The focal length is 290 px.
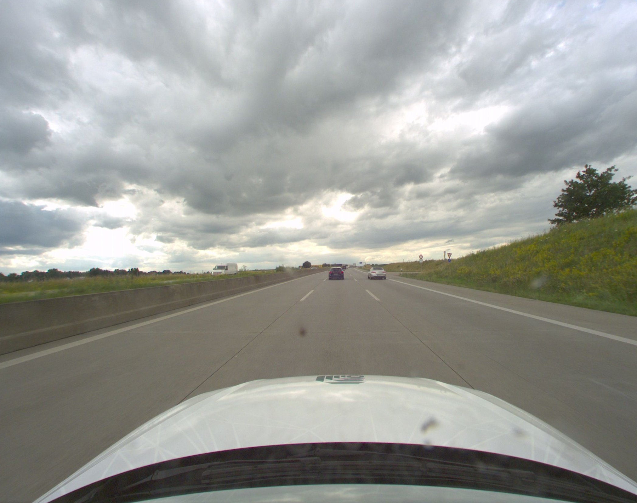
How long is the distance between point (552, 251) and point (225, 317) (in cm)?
2372

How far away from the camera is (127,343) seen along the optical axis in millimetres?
6332

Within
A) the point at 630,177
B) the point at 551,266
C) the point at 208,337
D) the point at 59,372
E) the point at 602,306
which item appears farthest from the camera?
the point at 630,177

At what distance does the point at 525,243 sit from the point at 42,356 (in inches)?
1284

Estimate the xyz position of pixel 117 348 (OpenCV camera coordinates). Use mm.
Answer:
(-3914, 1875, 5930)

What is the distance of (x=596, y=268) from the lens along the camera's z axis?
48.9 ft

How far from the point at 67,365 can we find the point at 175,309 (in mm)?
6496

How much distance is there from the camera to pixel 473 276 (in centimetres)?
2601

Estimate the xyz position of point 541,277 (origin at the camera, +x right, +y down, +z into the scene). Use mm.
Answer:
(13895, 1586, 17416)

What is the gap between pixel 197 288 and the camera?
13.4 m

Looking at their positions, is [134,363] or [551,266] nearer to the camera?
[134,363]

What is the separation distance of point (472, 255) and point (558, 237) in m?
10.2

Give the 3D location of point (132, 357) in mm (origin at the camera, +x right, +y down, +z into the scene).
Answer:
(-3197, 1818, 5227)

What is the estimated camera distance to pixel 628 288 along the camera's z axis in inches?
455

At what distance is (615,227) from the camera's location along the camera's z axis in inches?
696

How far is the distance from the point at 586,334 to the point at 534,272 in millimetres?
15264

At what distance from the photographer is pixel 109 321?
821 cm

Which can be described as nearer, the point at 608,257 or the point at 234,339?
the point at 234,339

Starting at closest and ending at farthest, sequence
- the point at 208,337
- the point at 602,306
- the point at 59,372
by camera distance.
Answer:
1. the point at 59,372
2. the point at 208,337
3. the point at 602,306

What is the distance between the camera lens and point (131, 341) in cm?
649

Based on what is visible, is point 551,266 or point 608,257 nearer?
point 608,257

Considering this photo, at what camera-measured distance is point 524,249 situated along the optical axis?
2429 centimetres

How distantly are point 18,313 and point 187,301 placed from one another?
6218mm
